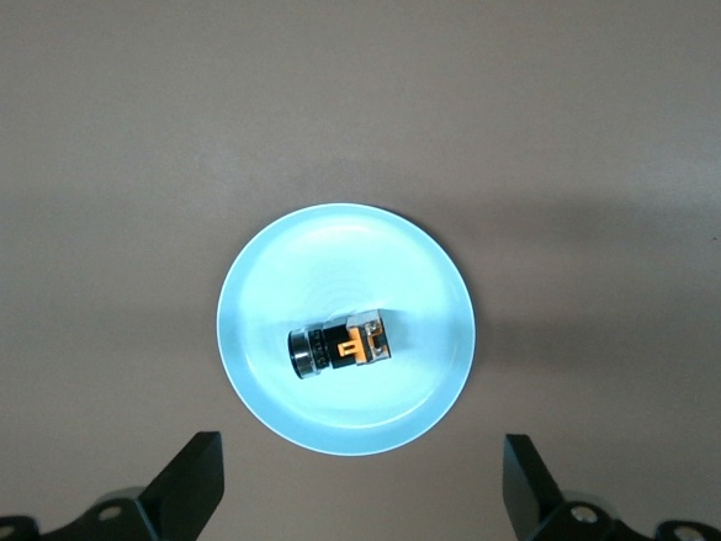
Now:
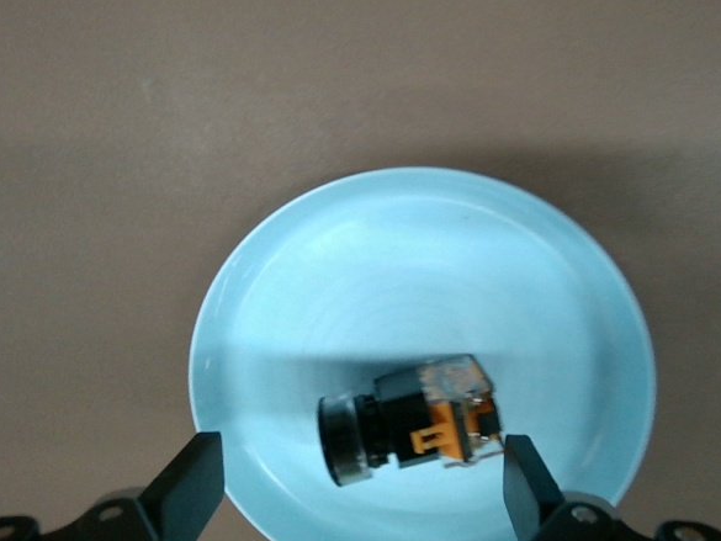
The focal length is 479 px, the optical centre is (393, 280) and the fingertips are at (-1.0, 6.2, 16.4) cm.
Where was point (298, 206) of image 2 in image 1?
[279, 224]
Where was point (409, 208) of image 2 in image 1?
[342, 226]
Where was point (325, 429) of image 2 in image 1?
[292, 346]
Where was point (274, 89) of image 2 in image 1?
[268, 160]
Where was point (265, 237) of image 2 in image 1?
[260, 242]
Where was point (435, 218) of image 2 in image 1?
[357, 232]
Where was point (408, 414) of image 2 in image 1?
[337, 335]
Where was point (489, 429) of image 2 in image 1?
[381, 344]
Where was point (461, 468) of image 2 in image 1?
[366, 365]
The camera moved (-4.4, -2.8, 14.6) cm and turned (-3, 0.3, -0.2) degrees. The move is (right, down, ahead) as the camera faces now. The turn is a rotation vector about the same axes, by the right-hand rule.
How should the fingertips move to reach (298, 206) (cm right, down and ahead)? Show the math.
Same point in image 1: (279, 224)
Lens distortion: small
With the camera's turn undone = (279, 224) rotated by (3, -0.3, 0.2) degrees = (276, 198)
Parallax in x = 276 − 298 = -22 px
Pixels from centre = 276 − 393 = -117 px
Depth = (focal length × move right − pixels from centre × move ahead) / parallax = (479 × (-4.4) − (-117) × 14.6) / (-22) = (-2107.6 − (-1708.2)) / (-22) = -399.4 / (-22) = 18.2 cm
Right of the camera = (x − centre x) × depth / focal length = (298 − 393) × 18.2 / 479 = -3.6 cm
Down from the camera = (y − centre y) × depth / focal length = (206 − 280) × 18.2 / 479 = -2.8 cm
Offset = (right, down, depth) − fingertips = (-3.6, -2.8, 18.2) − (-1.0, 6.2, 16.4) = (-2.6, -9.0, 1.8) cm
Between the fingers? no
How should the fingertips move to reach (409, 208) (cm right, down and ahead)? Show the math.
Same point in image 1: (342, 226)
Lens distortion: small
With the camera's turn undone = (342, 226) rotated by (3, -0.3, 0.2) degrees = (339, 200)
Parallax in x = 339 − 409 = -70 px
Pixels from centre = 339 − 393 = -54 px
Depth = (focal length × move right − pixels from centre × move ahead) / parallax = (479 × (-4.4) − (-54) × 14.6) / (-70) = (-2107.6 − (-788.4)) / (-70) = -1319.2 / (-70) = 18.8 cm
Right of the camera = (x − centre x) × depth / focal length = (409 − 393) × 18.8 / 479 = 0.6 cm
Down from the camera = (y − centre y) × depth / focal length = (208 − 280) × 18.8 / 479 = -2.8 cm
Offset = (right, down, depth) − fingertips = (0.6, -2.8, 18.8) − (-1.0, 6.2, 16.4) = (1.6, -9.0, 2.4) cm
Between the fingers? no
